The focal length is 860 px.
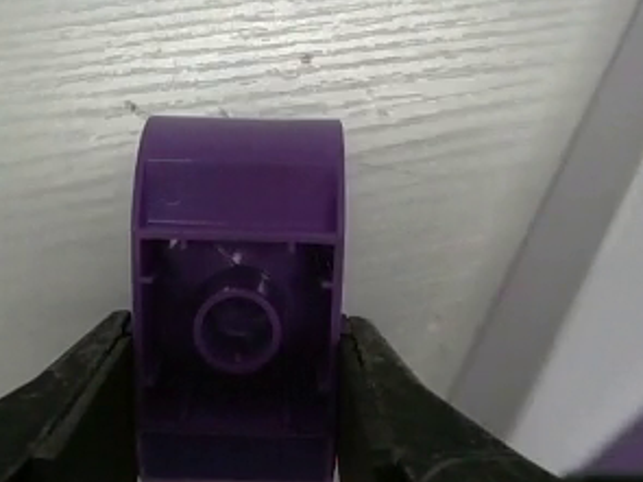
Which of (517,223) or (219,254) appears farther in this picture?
(517,223)

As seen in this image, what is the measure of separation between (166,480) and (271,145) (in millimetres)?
57

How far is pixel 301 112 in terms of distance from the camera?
179 millimetres

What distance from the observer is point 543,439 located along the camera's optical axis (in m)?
0.188

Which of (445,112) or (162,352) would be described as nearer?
(162,352)

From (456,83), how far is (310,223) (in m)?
0.065

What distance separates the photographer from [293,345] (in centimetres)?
13.8

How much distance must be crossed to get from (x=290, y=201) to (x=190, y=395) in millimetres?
36

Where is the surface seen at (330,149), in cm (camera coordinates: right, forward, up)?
(0.1, 13.5, 1.4)

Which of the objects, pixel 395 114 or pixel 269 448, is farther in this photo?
pixel 395 114

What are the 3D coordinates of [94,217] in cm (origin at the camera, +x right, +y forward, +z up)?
(-4.8, 17.7, 0.5)

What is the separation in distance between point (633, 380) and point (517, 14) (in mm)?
82

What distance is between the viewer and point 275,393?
139 mm

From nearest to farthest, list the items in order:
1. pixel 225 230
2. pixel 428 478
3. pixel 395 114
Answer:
1. pixel 428 478
2. pixel 225 230
3. pixel 395 114

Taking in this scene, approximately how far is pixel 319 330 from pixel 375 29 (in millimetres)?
71

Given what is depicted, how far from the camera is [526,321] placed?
167 mm

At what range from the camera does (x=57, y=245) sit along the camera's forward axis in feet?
0.582

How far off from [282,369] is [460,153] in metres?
0.069

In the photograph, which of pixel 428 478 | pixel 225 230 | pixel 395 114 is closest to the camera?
pixel 428 478

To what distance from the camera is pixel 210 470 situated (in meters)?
0.139

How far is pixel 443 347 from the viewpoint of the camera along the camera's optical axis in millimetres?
187

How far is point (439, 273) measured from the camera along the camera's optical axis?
185mm

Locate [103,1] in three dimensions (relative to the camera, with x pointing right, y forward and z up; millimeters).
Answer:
(-45, 173, 49)
